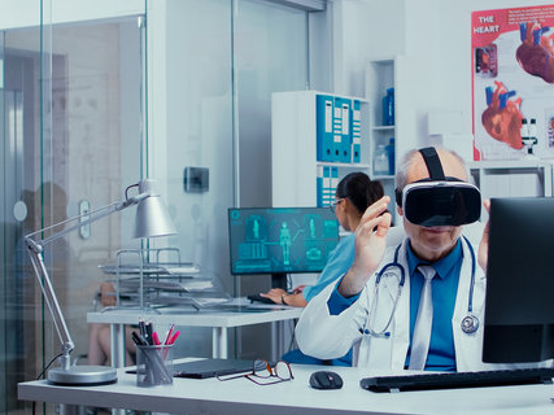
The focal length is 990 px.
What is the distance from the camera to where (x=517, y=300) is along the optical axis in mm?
1938

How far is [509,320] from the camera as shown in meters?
1.94

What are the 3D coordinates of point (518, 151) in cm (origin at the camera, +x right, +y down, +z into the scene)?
(145, -34, 588)

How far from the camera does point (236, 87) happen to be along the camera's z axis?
5.51 meters

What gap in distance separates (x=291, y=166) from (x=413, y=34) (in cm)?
123

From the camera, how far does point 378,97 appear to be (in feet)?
19.8

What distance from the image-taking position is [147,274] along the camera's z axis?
447 cm

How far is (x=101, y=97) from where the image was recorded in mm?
4597

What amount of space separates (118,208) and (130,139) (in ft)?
7.38

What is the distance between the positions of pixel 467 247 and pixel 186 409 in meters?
0.91

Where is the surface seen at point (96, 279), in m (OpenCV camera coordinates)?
(-0.82, 0.33, 4.55)

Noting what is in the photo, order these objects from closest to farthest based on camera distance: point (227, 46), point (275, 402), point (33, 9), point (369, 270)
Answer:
point (275, 402) → point (369, 270) → point (33, 9) → point (227, 46)

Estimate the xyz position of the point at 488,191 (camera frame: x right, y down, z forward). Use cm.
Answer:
(115, -9, 530)

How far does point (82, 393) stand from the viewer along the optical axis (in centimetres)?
228

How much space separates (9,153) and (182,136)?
1.12 metres

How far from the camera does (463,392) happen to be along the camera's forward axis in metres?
2.12

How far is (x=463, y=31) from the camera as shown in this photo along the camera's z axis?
19.9ft

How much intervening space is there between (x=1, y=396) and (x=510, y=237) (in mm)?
2869

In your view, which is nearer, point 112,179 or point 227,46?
point 112,179

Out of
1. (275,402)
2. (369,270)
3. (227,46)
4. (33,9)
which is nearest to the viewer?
(275,402)

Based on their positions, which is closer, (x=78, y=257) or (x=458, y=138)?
(x=78, y=257)

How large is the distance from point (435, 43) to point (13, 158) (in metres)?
2.96

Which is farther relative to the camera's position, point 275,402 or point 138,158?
point 138,158
